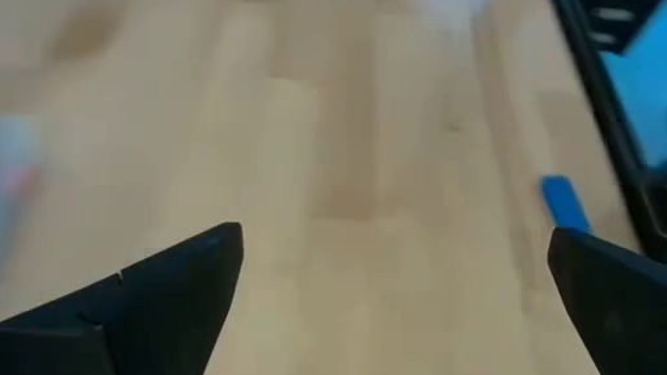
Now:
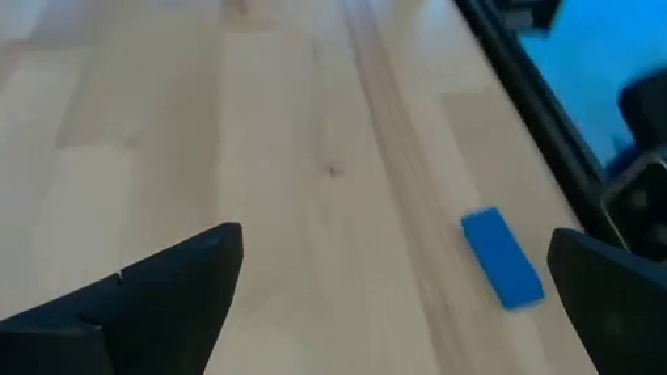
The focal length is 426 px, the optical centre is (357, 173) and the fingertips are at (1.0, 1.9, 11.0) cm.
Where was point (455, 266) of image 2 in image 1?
[533, 209]
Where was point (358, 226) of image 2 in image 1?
[469, 169]
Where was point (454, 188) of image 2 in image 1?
[538, 158]
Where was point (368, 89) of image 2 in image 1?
[483, 76]
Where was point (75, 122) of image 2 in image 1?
[274, 61]
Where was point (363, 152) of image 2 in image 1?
[476, 120]
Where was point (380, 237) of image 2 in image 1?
[484, 180]
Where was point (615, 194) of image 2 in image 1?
[654, 182]
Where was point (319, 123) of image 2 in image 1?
[445, 93]
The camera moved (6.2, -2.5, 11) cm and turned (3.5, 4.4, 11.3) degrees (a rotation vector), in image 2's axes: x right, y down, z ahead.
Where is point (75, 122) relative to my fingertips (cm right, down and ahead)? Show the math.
In image 1: (274, 61)
Lens distortion: small
With the camera's turn undone = (274, 61) rotated by (-3.5, -4.4, -11.3) degrees = (223, 108)
Shift in x = 223 - 75 = 148 px
Pixels from centre = 223 - 357 = -134 px
Depth = (focal length * move right - pixels from centre * move ahead) / shift = (426 * 6.2 - (-134) * 11) / 148 = (2641.2 - (-1474)) / 148 = 4115.2 / 148 = 27.8 cm
Right of the camera ≈ -18.7 cm
Down from the camera ≈ -3.4 cm
Offset = (right, down, depth) - fingertips = (-18.7, -3.4, 27.8) - (1.0, 1.9, 11.0) = (-19.7, -5.3, 16.8) cm
If I closed now, would that point be between the fingertips? no
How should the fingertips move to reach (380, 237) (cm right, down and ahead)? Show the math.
In image 1: (484, 180)
Lens distortion: small
With the camera's turn undone = (484, 180) rotated by (-3.5, -4.4, -11.3) degrees = (451, 184)
Shift in x = 451 - 380 = 71 px
Pixels from centre = 451 - 357 = 94 px
Depth = (focal length * move right - pixels from centre * move ahead) / shift = (426 * 6.2 - 94 * 11) / 71 = (2641.2 - 1034) / 71 = 1607.2 / 71 = 22.6 cm
Right of the camera = (x - centre x) * depth / focal length = (380 - 357) * 22.6 / 426 = 1.2 cm
Down from the camera = (y - centre y) * depth / focal length = (237 - 173) * 22.6 / 426 = 3.4 cm
Offset = (right, down, depth) - fingertips = (1.2, 3.4, 22.6) - (1.0, 1.9, 11.0) = (0.2, 1.5, 11.6) cm
If I closed now, would that point be between the fingertips? no
